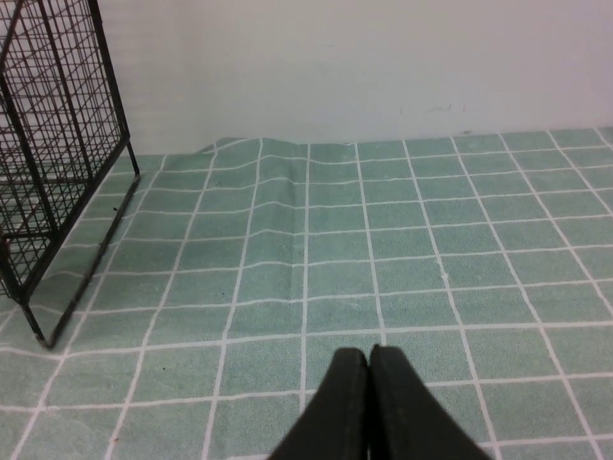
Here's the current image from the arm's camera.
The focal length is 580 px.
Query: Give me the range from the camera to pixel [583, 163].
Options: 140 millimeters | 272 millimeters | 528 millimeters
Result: 528 millimeters
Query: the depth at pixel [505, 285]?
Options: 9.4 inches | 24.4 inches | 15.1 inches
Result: 15.1 inches
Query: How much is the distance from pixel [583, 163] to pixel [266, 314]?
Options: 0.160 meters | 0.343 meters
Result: 0.343 meters
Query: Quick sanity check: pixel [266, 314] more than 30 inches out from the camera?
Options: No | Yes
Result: No
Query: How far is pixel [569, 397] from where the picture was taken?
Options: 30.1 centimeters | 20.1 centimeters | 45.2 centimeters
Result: 30.1 centimeters
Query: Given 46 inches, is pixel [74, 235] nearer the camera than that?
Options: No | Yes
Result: Yes
